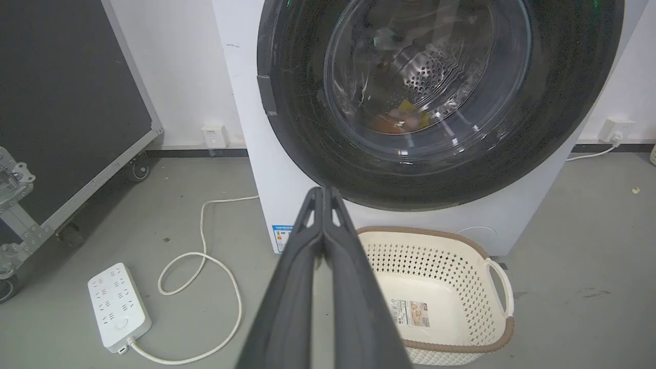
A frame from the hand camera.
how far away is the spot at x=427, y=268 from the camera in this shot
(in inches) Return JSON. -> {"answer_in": 24.3}
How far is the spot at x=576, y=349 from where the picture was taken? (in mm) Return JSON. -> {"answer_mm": 487}
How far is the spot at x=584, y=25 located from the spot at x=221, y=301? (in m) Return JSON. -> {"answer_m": 0.854}
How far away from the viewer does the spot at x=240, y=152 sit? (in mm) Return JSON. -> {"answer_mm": 1180}
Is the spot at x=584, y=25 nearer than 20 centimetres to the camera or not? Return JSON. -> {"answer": false}
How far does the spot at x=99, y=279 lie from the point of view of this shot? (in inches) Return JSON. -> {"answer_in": 26.3}
